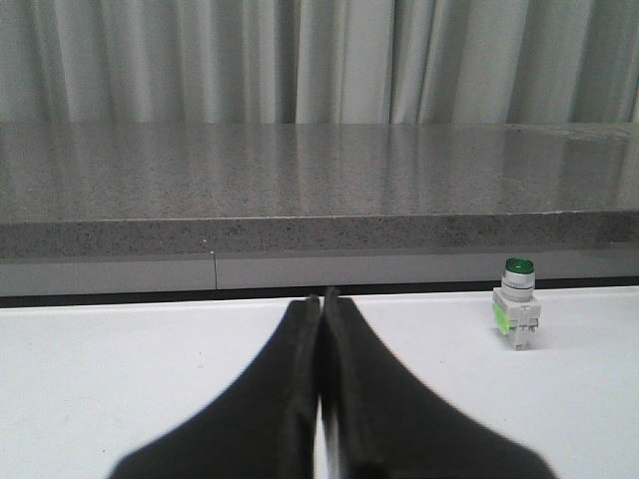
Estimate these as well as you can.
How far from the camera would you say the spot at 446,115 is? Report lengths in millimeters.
Close to 1203 millimeters.
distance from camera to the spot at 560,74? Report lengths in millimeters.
The spot at 560,74 sits about 1188 millimeters away.
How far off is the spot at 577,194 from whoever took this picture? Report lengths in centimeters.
59.6 centimeters.
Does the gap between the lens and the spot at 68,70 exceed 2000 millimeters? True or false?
false
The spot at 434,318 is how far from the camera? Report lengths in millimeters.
504 millimeters, roughly.
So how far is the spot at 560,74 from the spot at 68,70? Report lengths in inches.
That's roughly 44.1 inches.
